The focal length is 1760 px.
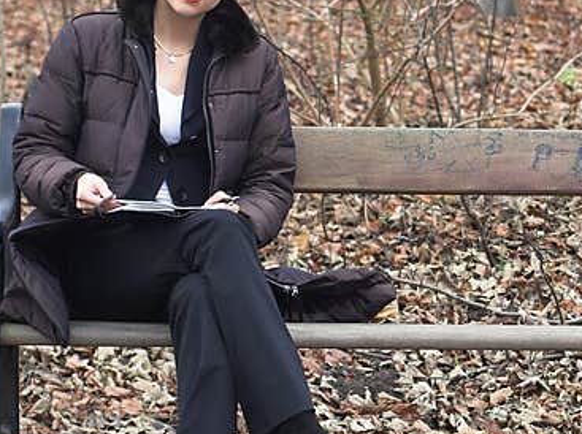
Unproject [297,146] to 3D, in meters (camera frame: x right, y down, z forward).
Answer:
(0.02, -0.21, 5.24)

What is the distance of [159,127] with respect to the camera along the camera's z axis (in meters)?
4.87

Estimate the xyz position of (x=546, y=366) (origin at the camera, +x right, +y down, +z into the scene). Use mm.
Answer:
(922, 542, 6308)

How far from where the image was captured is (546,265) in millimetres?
7134

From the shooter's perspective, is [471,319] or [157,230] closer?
[157,230]

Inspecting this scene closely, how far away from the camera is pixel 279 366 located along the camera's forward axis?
14.4ft

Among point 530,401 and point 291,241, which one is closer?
point 530,401

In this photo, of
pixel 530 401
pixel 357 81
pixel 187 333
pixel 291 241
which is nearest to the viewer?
pixel 187 333

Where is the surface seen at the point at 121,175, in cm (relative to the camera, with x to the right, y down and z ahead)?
(-46, -11, 482)

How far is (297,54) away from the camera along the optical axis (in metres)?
9.77

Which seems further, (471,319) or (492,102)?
(492,102)

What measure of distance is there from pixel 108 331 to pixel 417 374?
1844 mm

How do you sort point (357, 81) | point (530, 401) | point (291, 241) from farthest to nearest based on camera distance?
point (357, 81) → point (291, 241) → point (530, 401)

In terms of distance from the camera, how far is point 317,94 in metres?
7.69

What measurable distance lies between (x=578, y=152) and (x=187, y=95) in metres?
1.17

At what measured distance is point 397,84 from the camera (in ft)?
24.1

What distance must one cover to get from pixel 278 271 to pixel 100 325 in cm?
52

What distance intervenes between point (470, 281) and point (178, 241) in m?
2.58

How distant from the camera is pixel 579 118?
29.0ft

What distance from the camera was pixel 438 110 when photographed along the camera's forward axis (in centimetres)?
739

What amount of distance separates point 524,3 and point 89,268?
6403mm

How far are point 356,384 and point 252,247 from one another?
1708 mm

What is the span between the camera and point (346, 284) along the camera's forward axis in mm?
4865
